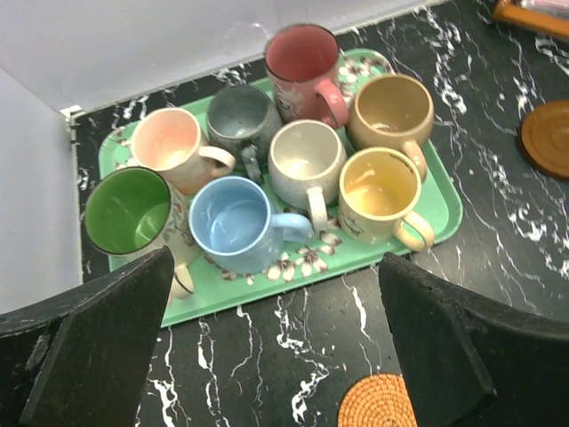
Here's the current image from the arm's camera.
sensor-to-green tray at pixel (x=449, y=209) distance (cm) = 42.8
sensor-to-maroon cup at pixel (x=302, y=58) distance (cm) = 42.4
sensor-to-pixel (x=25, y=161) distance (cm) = 47.7
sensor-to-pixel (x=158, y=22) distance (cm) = 49.0
